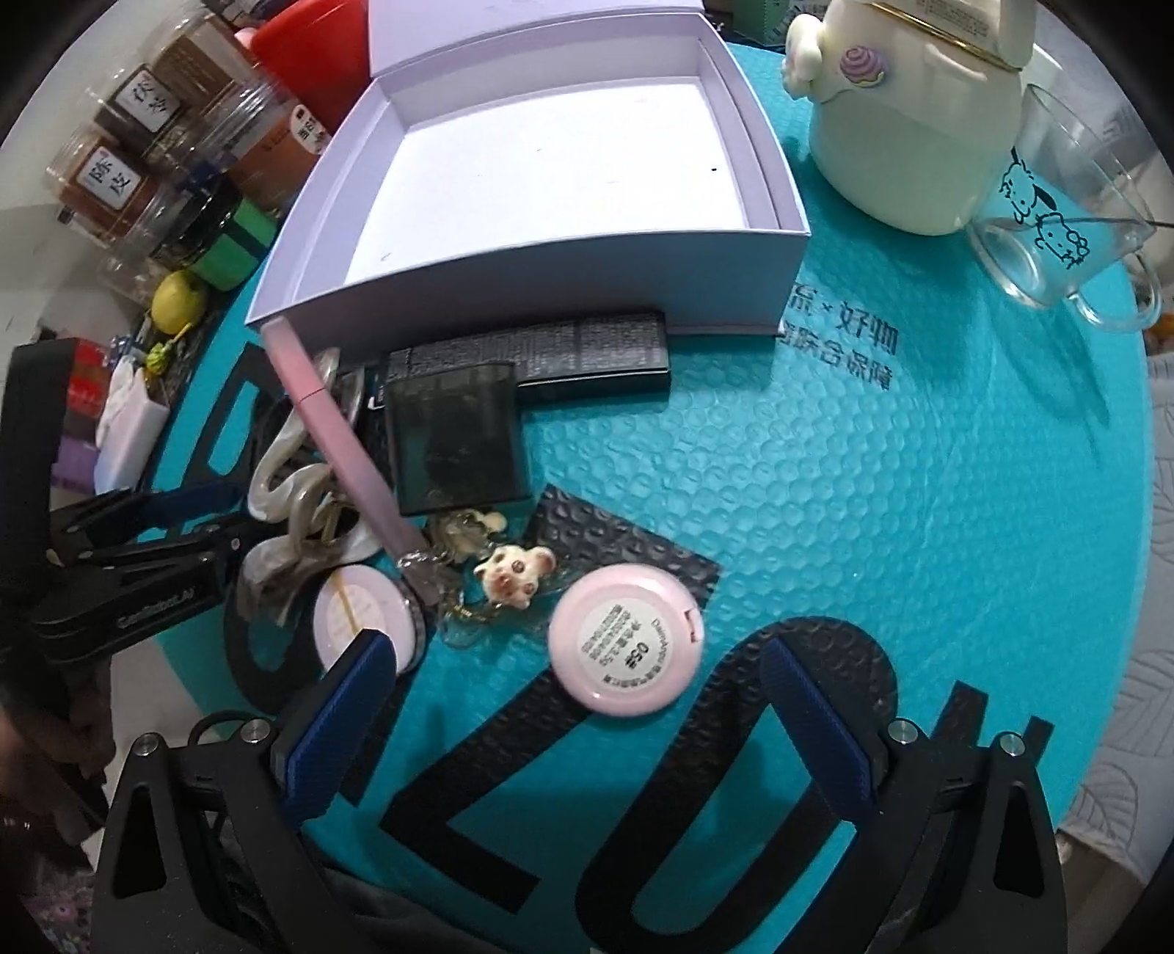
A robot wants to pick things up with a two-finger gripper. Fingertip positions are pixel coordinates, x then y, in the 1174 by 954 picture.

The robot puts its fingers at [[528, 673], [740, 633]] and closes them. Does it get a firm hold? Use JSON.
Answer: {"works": true}

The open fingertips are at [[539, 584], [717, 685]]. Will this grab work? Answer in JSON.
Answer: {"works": false, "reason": "blocked"}

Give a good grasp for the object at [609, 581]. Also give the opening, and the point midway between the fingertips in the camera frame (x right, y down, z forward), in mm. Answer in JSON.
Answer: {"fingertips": [[577, 710], [652, 545]], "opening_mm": 63, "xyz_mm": [12, 43, 146]}

